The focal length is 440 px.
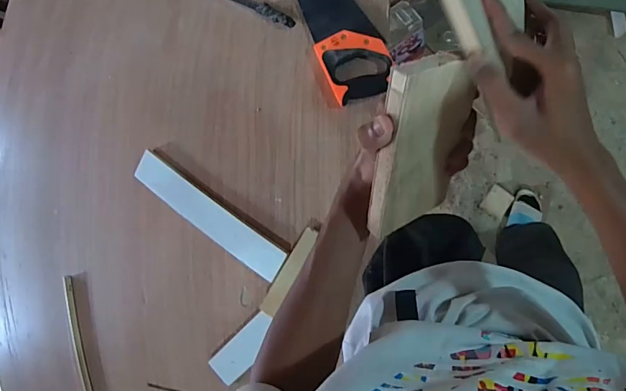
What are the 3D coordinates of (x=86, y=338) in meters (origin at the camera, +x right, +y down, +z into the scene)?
(-0.563, 0.332, 0.926)

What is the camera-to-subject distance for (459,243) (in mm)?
538

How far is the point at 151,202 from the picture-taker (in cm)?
85.8

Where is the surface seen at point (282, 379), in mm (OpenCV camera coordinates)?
(-35, 173, 395)

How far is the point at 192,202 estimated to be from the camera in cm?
82.4

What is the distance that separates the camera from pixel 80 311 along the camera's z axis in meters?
0.93

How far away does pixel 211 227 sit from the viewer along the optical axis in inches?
31.81

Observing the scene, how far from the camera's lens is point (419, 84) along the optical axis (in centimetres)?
30.1

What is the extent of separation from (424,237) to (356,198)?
0.18 metres

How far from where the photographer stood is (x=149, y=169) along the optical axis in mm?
861

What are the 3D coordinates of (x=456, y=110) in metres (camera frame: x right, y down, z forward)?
(0.119, -0.072, 0.353)

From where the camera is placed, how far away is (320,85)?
29.99 inches

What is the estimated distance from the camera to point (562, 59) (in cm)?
28.2
